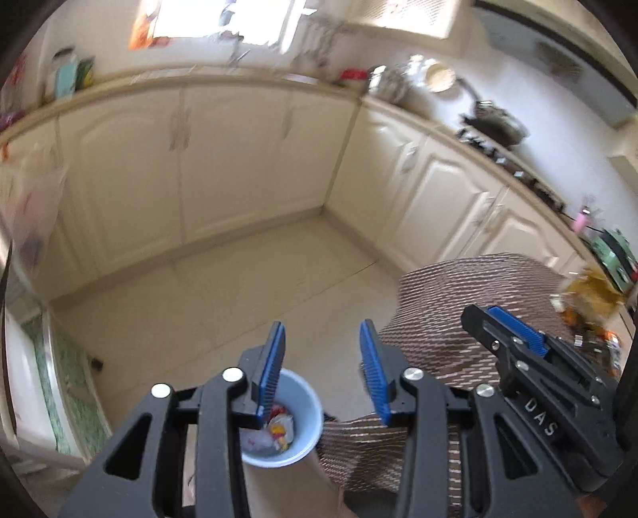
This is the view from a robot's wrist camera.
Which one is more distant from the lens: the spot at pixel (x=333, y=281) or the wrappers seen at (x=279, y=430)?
The spot at pixel (x=333, y=281), by depth.
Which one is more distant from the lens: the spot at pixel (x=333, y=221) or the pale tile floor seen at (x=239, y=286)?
The spot at pixel (x=333, y=221), by depth.
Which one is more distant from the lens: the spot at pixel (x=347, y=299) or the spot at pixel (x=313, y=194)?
The spot at pixel (x=313, y=194), by depth.
